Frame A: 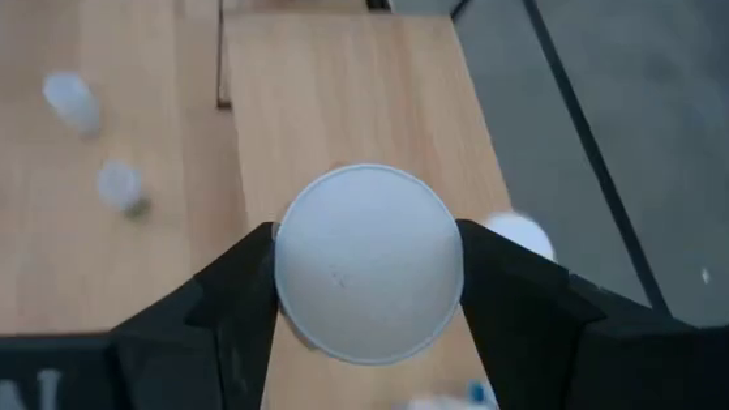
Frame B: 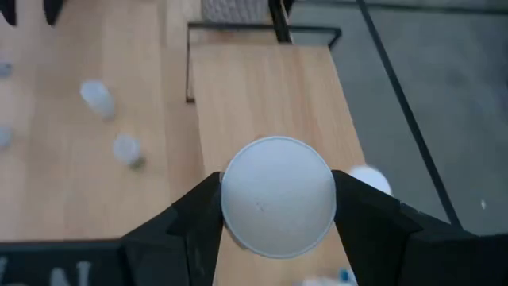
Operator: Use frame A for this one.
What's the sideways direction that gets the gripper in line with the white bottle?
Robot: Left.
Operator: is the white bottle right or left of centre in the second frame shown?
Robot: Left.
